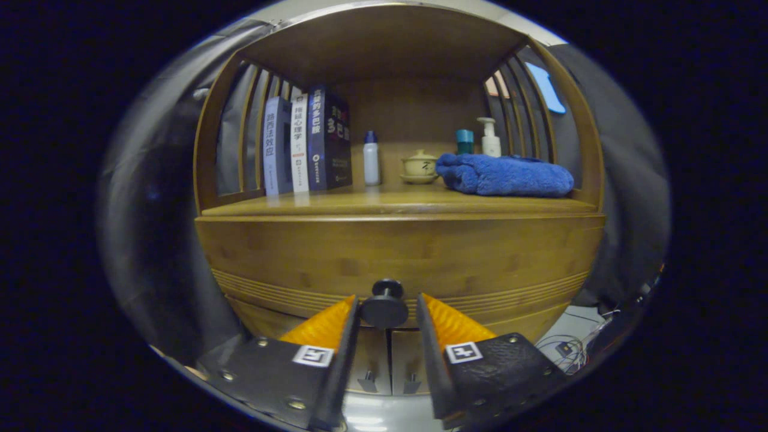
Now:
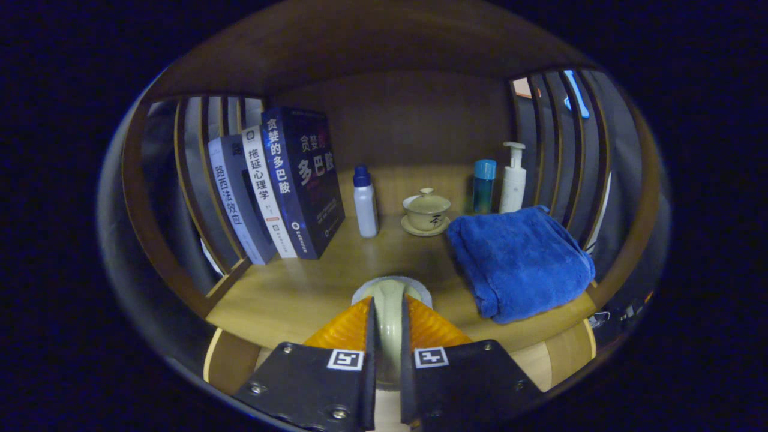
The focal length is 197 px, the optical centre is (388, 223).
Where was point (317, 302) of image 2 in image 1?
[319, 196]
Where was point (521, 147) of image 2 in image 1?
[491, 121]
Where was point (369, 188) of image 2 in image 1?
[376, 145]
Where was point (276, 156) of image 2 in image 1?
[315, 110]
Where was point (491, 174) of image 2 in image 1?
[469, 139]
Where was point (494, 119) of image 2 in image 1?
[472, 109]
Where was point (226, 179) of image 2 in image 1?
[273, 122]
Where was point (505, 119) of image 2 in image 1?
[482, 109]
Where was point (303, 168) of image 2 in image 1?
[330, 123]
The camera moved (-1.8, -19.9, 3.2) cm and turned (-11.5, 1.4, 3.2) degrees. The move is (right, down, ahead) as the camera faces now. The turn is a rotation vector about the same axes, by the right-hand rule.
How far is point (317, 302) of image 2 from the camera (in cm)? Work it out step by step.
In image 1: (319, 196)
Lens distortion: too large to triangulate
Estimated depth ≈ 21.1 cm
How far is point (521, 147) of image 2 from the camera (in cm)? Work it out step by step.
In image 1: (491, 121)
Lens distortion: too large to triangulate
Estimated depth ≈ 25.8 cm
